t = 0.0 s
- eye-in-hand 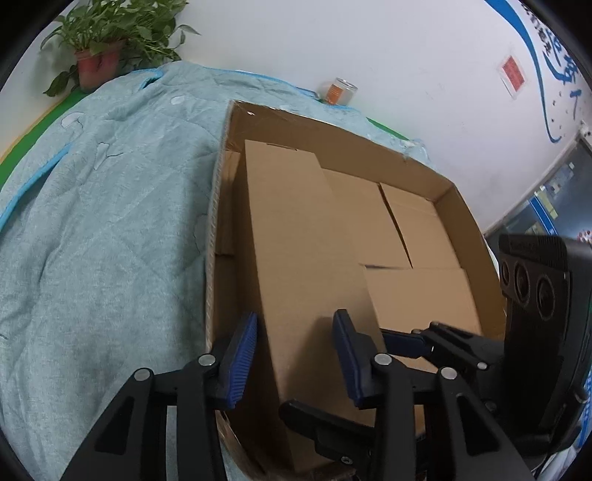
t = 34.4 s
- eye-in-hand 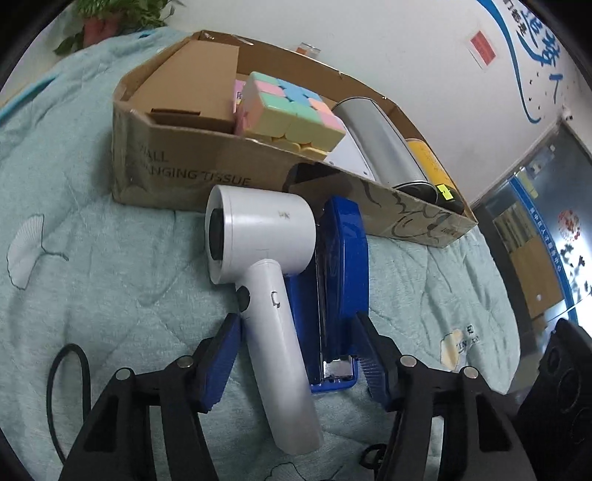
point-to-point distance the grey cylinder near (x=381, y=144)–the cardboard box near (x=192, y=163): 190 millimeters.
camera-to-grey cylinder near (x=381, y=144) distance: 211 millimeters.
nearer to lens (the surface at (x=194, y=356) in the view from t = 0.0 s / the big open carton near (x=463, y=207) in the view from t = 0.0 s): The surface at (x=194, y=356) in the view from t = 0.0 s.
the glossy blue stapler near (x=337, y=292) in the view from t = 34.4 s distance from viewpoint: 140 millimeters.
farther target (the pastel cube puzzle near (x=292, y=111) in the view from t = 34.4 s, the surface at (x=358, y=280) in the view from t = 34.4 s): The surface at (x=358, y=280) in the view from t = 34.4 s.
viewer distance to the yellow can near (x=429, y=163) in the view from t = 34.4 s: 243 millimeters.
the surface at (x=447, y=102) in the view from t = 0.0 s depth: 715 millimeters.
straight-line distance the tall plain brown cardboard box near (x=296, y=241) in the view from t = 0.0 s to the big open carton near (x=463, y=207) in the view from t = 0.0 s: 422 millimeters.
